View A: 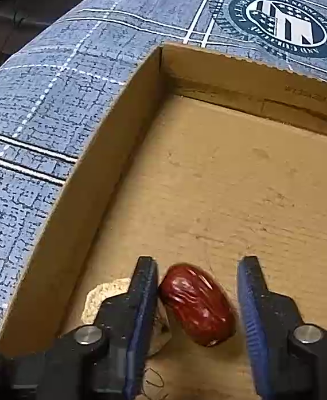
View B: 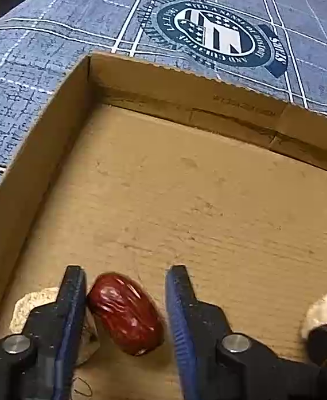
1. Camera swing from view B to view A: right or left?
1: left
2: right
1
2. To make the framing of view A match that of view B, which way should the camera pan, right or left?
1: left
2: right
2
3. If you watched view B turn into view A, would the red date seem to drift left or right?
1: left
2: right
2
